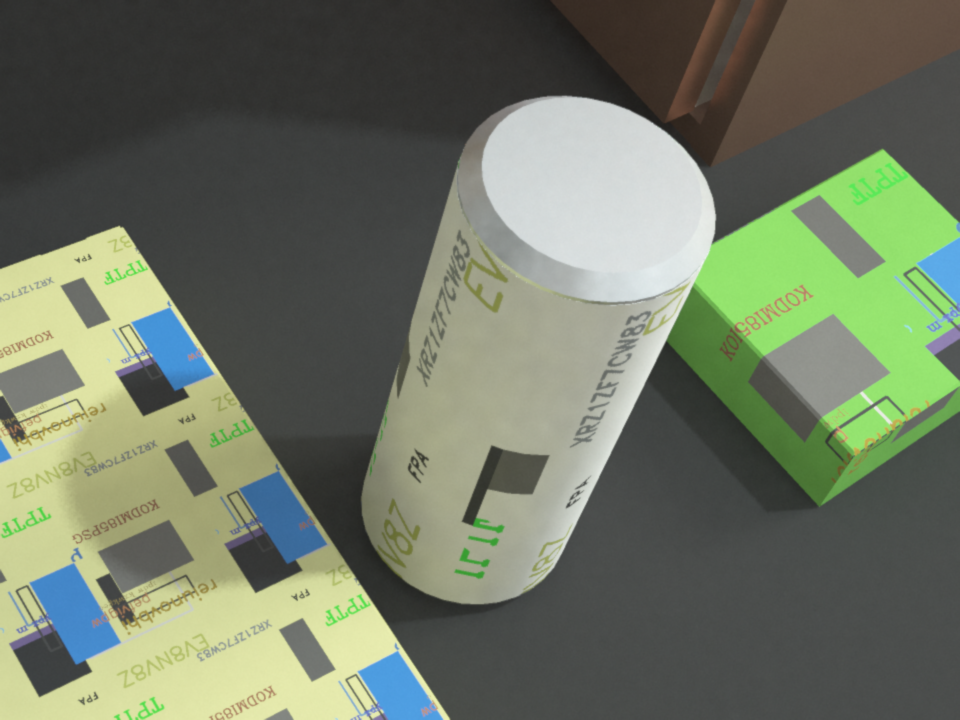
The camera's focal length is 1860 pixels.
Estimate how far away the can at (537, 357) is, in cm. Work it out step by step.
Physical span ≈ 5.1 cm
Edge pixels: (418, 300), (633, 403)
Span in the image = √((633 - 418)² + (403 - 300)²) = 238 px
Depth = focal length × physical span / span in the image = 1860 × 5.1 / 238 = 39.9 cm
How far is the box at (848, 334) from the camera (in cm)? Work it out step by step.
Physical span ≈ 7.5 cm
Edge pixels: (766, 213), (919, 437)
Span in the image = √((919 - 766)² + (437 - 213)²) = 271 px
Depth = focal length × physical span / span in the image = 1860 × 7.5 / 271 = 51.5 cm
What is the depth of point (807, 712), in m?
0.463
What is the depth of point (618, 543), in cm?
48.0
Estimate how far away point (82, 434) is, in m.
0.431
